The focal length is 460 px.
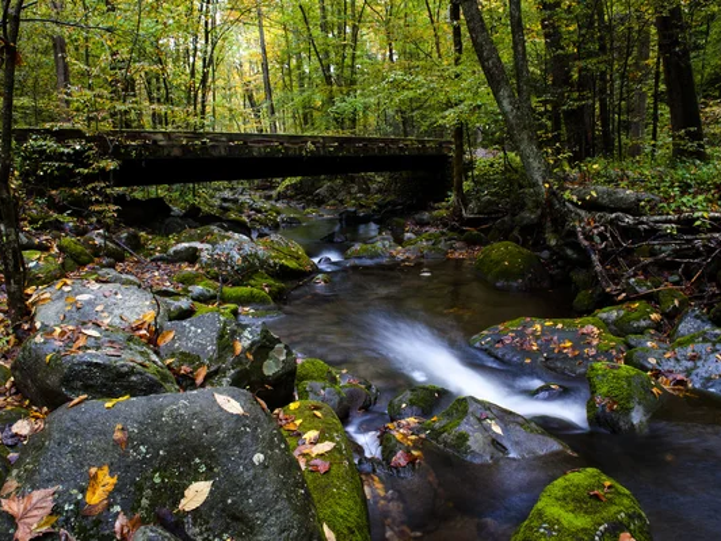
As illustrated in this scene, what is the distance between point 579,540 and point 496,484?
153 centimetres

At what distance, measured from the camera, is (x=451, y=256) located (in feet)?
45.1

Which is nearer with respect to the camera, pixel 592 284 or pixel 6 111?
pixel 6 111

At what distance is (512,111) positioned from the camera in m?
10.3

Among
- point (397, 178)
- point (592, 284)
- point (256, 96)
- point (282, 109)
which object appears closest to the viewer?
point (592, 284)

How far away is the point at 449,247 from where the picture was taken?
14.5m

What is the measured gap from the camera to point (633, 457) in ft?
15.3

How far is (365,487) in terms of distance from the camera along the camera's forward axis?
424 cm

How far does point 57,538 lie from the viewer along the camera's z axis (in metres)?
2.09

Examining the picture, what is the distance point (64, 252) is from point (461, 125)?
11517 millimetres

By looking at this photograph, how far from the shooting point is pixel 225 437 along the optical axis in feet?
7.94

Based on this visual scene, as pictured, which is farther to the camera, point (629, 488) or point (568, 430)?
point (568, 430)

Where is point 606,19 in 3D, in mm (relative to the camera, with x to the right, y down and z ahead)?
(7691, -7836, 14025)

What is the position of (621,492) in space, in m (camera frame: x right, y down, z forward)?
(1.92, 1.63, 3.29)

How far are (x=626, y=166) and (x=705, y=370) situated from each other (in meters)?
7.55

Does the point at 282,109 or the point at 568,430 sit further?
the point at 282,109

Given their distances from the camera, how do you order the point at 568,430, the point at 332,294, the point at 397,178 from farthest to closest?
the point at 397,178 → the point at 332,294 → the point at 568,430

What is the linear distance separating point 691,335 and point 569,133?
9.41 m

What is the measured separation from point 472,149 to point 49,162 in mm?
14834

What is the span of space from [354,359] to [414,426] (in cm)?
252

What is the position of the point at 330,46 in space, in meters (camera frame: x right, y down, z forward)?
(-1.55, -11.43, 23.37)

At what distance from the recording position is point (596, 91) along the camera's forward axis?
1413 cm

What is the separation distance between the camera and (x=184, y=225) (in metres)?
13.6
